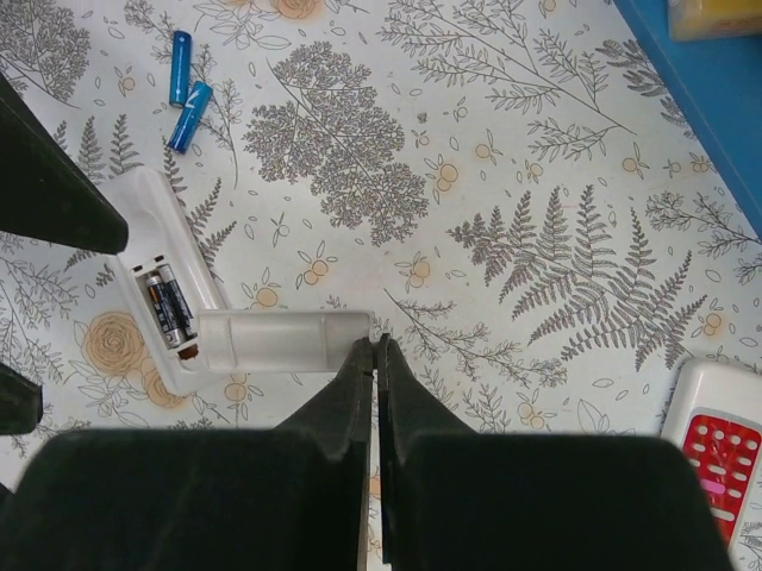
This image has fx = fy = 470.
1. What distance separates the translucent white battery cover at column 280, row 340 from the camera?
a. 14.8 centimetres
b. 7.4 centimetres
a.
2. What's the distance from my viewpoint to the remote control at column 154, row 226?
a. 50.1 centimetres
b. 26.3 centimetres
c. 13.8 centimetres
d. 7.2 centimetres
b.
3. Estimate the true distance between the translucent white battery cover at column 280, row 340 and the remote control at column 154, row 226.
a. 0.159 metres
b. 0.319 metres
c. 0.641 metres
a.
